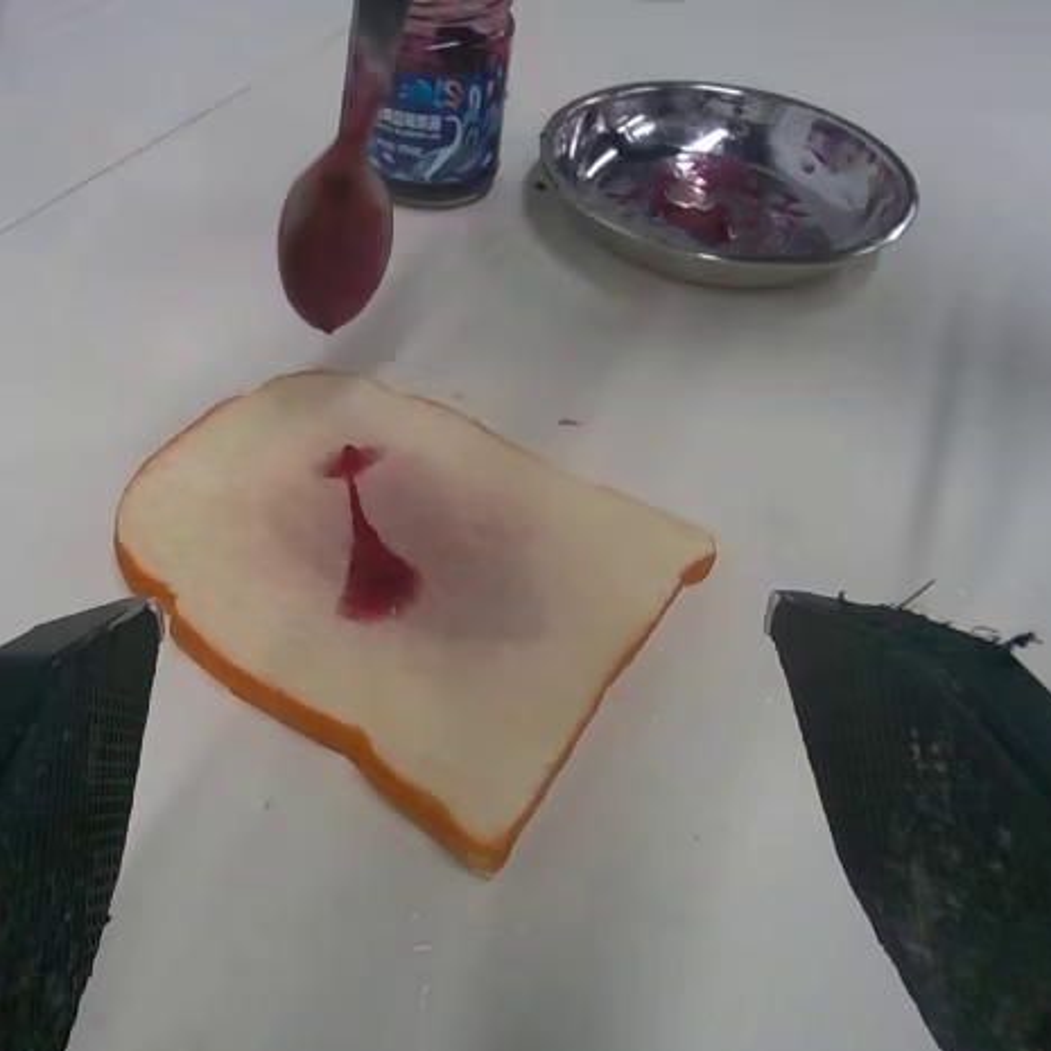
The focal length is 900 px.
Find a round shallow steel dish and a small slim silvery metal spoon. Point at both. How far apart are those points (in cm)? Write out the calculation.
Round shallow steel dish: pixel (726, 177), depth ≈ 36.9 cm
Small slim silvery metal spoon: pixel (342, 220), depth ≈ 20.2 cm
Offset in the image plane ≈ 17.0 cm
Depth offset = 36.9 − 20.2 = 16.7 cm
Total distance = √(offset in the image plane² + depth offset²) = √(17.0² + 16.7²) = 23.8 cm
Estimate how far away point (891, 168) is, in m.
0.334
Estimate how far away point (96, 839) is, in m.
0.079
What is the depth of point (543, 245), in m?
0.340
